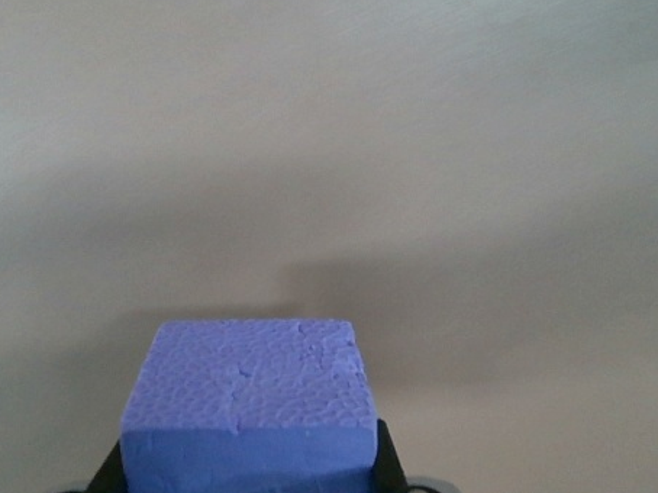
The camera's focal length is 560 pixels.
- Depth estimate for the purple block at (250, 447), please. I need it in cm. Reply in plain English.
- From the lens, the purple block at (250, 447) is about 12.6cm away.
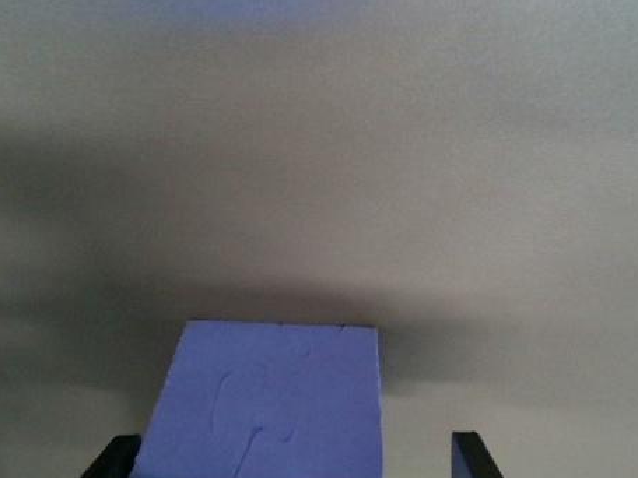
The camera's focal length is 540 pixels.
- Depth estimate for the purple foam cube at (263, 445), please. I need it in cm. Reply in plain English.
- From the lens, the purple foam cube at (263, 445) is about 13.3cm away.
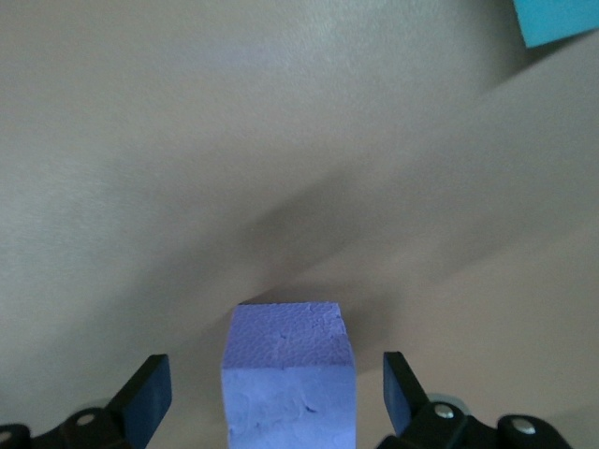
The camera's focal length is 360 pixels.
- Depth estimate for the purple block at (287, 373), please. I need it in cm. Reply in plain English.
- From the lens, the purple block at (287, 373) is about 15.0cm away.
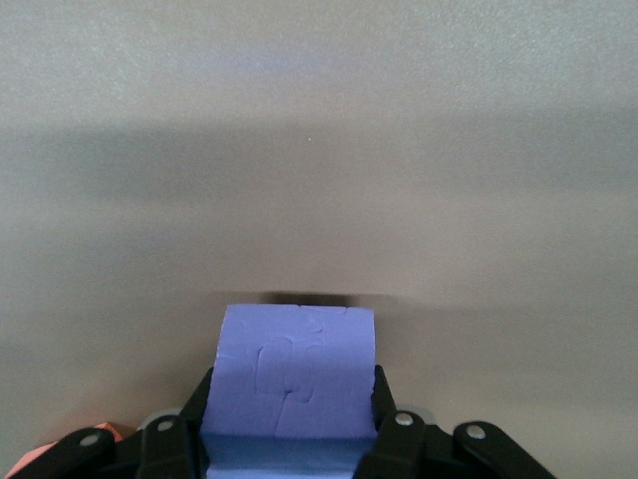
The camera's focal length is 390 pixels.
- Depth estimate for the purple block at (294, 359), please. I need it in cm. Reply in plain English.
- From the lens, the purple block at (294, 359) is about 14.0cm away.
